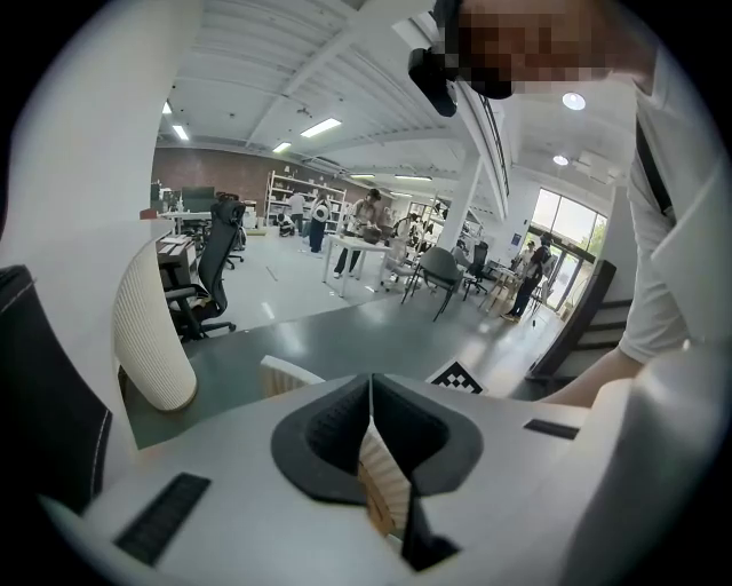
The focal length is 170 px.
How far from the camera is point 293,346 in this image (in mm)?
1037

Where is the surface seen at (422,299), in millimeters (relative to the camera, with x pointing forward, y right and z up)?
(2361, 814, -117)

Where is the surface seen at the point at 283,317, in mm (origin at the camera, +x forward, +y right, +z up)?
(1670, -840, -274)

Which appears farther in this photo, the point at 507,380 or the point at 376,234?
the point at 376,234

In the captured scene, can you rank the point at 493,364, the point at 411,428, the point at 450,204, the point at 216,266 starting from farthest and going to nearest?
the point at 450,204, the point at 493,364, the point at 216,266, the point at 411,428

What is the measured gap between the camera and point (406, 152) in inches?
129.24

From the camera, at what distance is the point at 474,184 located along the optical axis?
2169 millimetres

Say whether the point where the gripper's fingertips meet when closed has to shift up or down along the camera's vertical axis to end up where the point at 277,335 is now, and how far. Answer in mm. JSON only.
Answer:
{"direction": "down", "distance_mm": 250}

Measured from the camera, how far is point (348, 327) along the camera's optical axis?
1367 mm

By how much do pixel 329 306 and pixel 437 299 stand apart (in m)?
1.595

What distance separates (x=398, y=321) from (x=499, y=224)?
6.835 metres

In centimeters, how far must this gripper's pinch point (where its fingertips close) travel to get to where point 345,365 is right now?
99.7

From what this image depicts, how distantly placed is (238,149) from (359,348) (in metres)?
5.848

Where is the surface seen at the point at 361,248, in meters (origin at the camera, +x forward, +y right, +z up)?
(2.148, -0.036, 0.534)

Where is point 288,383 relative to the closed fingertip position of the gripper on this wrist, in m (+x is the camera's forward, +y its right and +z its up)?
(0.079, -0.102, -0.062)

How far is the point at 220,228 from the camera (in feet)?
3.197

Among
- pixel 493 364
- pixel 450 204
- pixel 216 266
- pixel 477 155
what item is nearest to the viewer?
pixel 216 266

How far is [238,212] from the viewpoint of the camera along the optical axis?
968 mm

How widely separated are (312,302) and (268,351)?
45.37 inches

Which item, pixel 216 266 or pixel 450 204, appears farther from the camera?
pixel 450 204

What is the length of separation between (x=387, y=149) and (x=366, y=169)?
157.8 cm

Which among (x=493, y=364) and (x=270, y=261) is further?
(x=270, y=261)

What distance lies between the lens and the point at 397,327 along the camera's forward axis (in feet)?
5.070

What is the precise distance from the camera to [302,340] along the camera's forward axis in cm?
110.5

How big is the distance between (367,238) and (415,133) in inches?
84.49

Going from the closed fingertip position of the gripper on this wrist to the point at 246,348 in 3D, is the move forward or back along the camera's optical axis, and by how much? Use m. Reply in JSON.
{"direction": "forward", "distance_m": 0.787}

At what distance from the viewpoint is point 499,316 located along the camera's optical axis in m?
2.565
